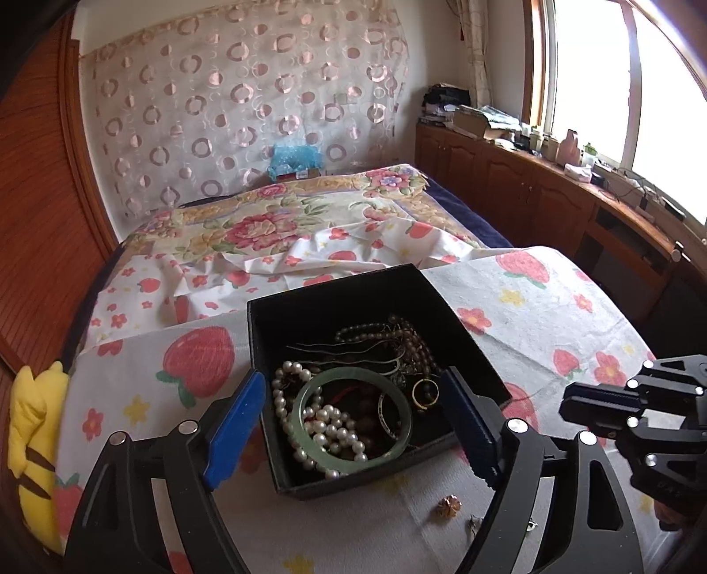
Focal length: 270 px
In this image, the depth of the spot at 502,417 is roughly 7.4 centimeters.
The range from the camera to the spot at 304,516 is 12.5 centimeters.
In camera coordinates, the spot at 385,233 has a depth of 79.6 centimeters.
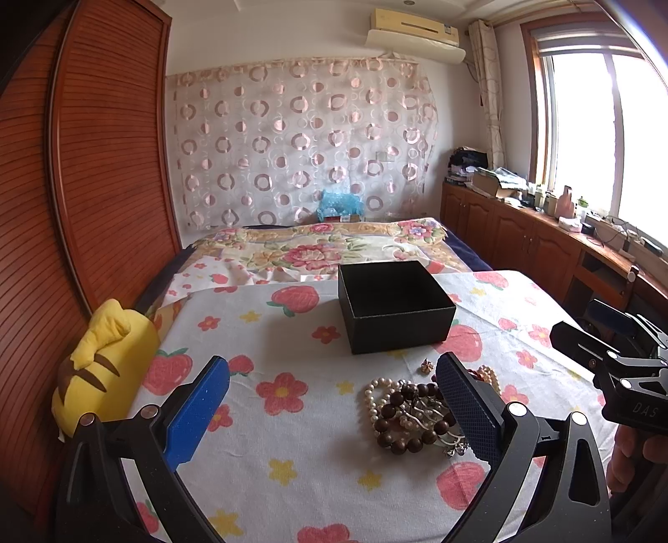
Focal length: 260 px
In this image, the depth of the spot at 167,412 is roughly 6.4 centimeters.
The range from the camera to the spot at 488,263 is 165.2 centimeters.
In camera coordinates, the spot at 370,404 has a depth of 23.4 centimeters.
